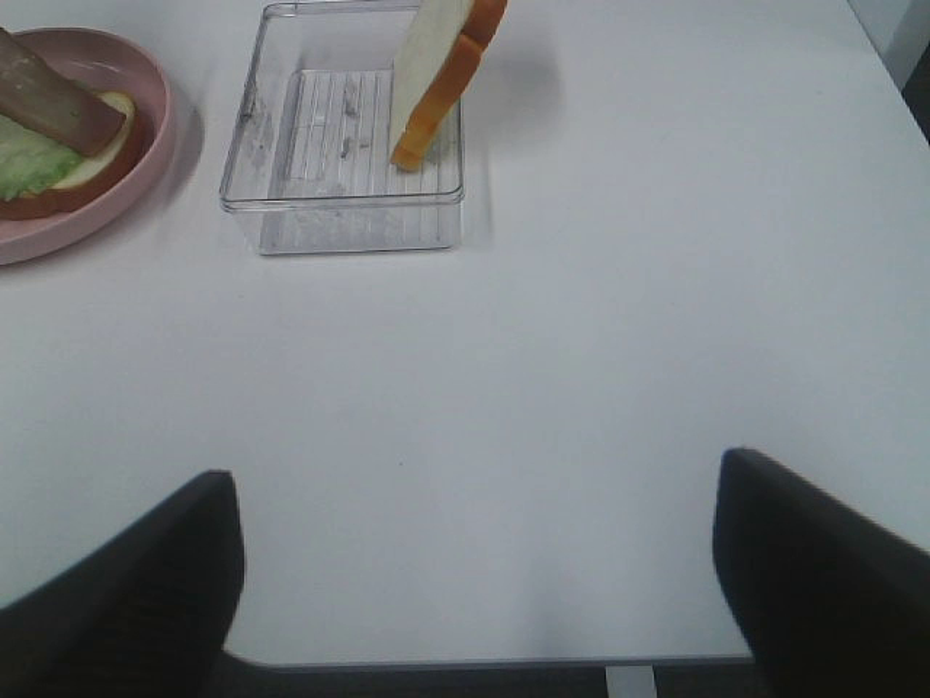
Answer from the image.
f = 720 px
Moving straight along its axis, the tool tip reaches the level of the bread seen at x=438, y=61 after 33.7 centimetres.
